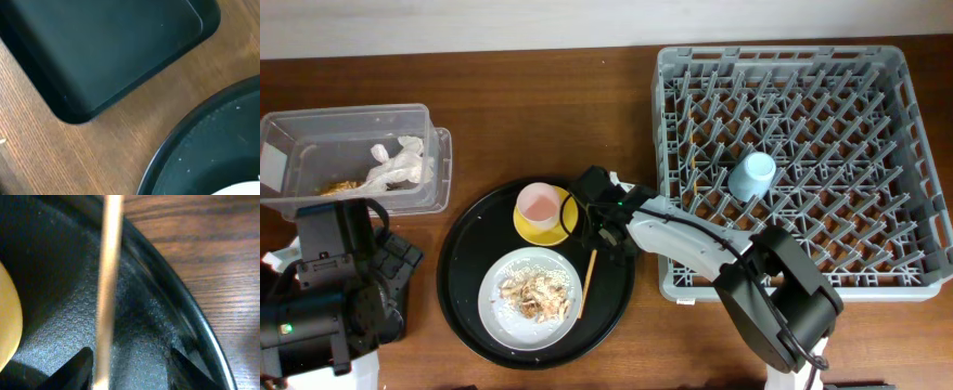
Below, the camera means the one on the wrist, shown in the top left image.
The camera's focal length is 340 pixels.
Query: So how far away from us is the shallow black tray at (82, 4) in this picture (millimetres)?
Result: 361 mm
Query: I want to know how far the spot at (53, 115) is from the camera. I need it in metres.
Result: 0.361 m
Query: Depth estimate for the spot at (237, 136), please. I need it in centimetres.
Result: 35.1 cm
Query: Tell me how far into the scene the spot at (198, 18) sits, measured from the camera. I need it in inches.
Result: 14.0 in
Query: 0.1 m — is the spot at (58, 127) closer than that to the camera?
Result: no
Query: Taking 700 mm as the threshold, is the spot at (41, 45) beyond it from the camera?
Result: no
